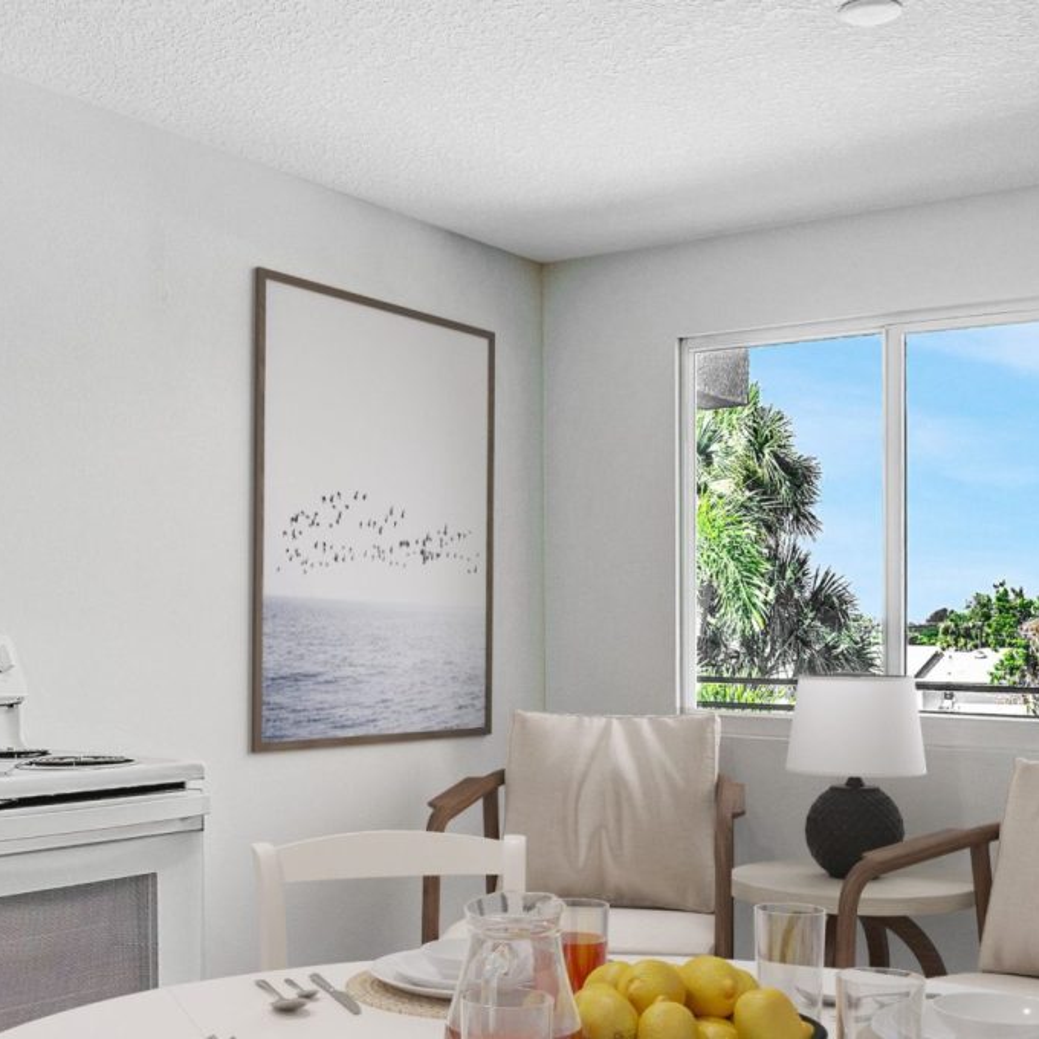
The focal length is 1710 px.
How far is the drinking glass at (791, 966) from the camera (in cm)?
147.9
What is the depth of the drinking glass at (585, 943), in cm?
160.0
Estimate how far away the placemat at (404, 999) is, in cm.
180.6
